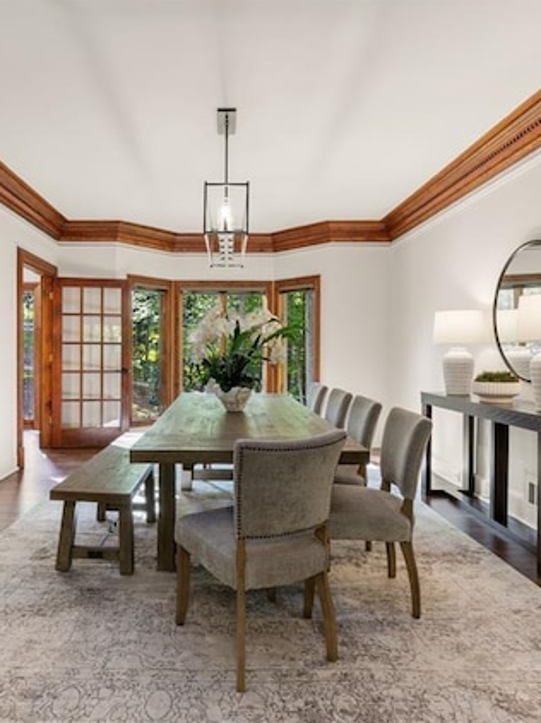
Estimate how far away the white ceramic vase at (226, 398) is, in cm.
298.2
